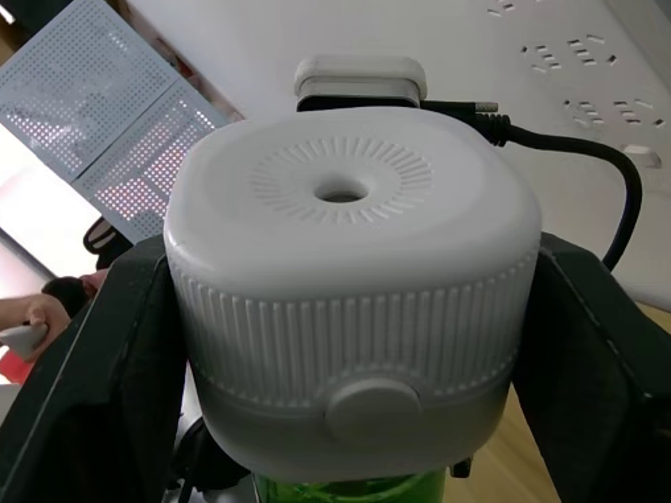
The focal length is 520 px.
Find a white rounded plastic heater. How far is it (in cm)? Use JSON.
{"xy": [354, 246], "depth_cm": 6.8}
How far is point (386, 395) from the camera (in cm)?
7.0
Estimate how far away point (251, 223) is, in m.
0.074
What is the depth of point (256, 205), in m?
0.078
